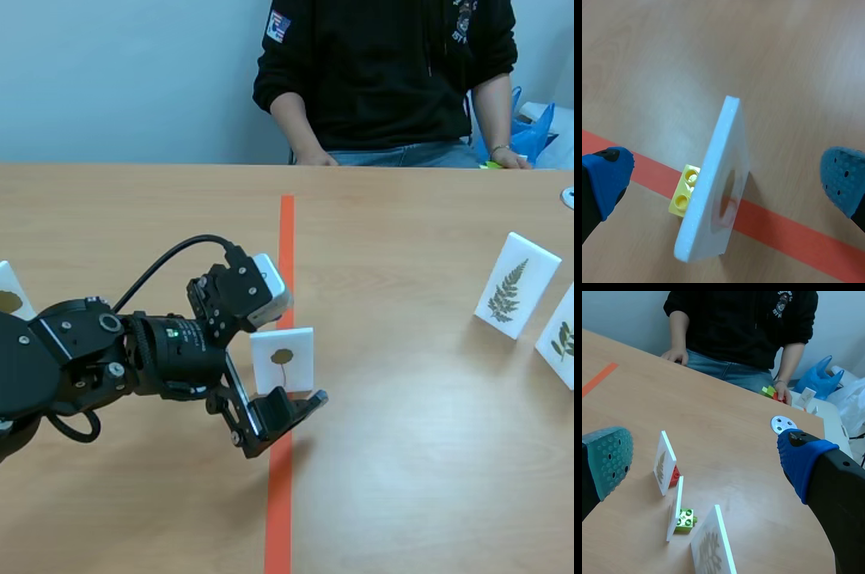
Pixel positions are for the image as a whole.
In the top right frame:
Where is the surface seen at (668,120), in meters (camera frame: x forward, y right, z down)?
(0.193, -0.045, -0.017)

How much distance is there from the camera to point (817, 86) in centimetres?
19.1

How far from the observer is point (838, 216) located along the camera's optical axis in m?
0.149

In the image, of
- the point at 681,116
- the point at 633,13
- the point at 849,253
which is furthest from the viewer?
the point at 633,13

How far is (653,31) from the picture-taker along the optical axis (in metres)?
0.242

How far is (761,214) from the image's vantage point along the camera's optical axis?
15.4cm

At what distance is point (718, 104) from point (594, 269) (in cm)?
14.9

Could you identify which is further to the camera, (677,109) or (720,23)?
(720,23)

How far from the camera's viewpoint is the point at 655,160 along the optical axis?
179 millimetres

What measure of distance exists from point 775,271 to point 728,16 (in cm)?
22.7

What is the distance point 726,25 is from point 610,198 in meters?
0.201

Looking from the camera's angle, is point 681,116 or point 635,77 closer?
point 681,116

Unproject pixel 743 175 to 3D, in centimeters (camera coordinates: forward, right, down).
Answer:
(14.8, 1.3, 2.1)

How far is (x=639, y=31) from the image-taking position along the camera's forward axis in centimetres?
24.5

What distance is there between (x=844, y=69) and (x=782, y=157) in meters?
0.093

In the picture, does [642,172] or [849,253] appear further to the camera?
[642,172]

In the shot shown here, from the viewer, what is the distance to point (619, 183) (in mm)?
100

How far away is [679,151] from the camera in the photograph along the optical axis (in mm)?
180

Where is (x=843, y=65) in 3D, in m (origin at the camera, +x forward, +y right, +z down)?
(0.197, 0.097, -0.062)

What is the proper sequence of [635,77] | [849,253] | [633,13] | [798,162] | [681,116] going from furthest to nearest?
1. [633,13]
2. [635,77]
3. [681,116]
4. [798,162]
5. [849,253]

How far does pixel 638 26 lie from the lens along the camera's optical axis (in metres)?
0.248

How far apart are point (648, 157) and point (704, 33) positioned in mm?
135

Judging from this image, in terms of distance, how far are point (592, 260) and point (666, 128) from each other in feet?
0.353
